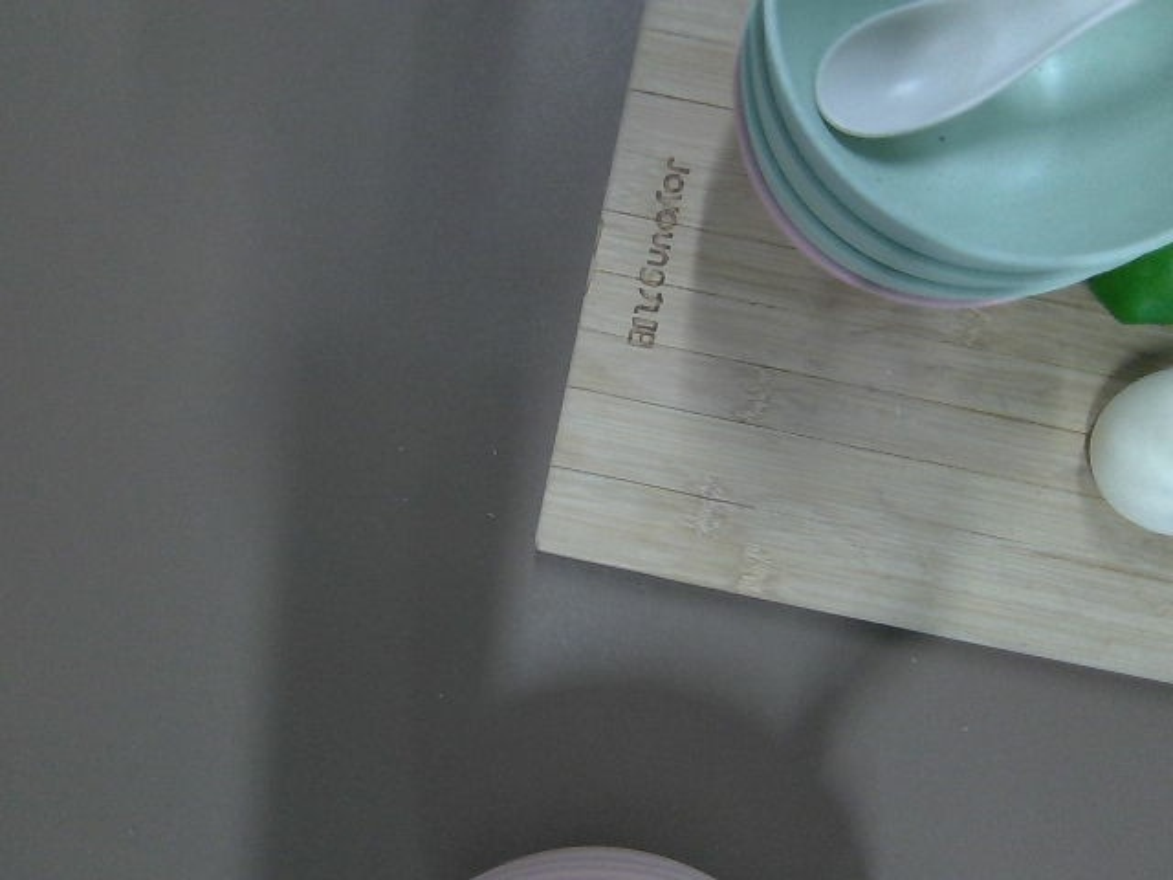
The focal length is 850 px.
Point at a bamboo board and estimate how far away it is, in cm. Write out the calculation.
Position in the image: (783, 435)
Endpoints: (595, 266), (1133, 378)
Size in the image = √((1133 − 595)² + (378 − 266)²) = 550 px
True size ≈ 20.3 cm
Depth = focal length × true size / size in the image = 850 × 20.3 / 550 = 31.4 cm
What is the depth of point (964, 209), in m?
0.250
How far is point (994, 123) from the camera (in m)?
0.253
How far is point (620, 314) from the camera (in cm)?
31.8
